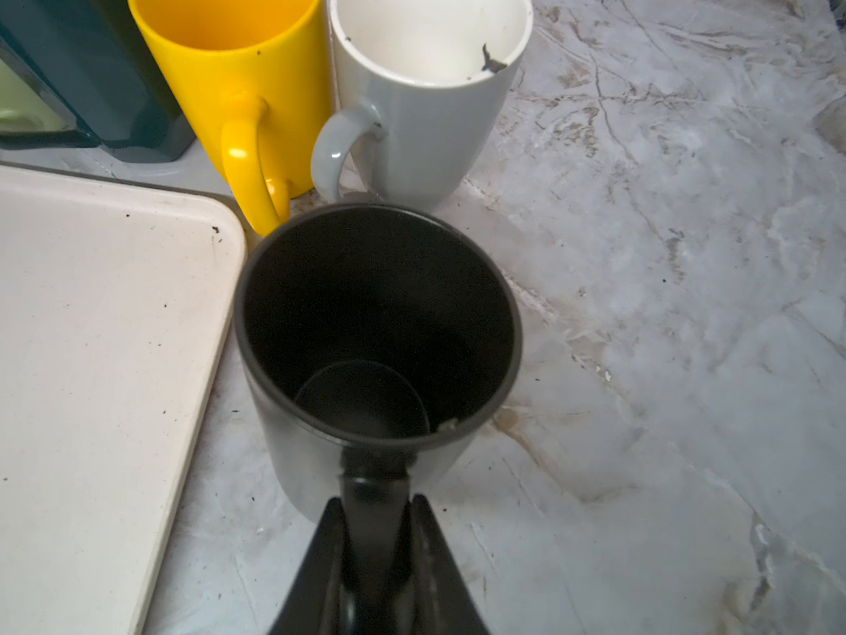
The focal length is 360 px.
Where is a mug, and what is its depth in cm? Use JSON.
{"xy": [430, 45], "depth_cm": 17.6}
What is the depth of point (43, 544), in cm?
16.8
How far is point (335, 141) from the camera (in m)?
0.14
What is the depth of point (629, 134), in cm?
25.7
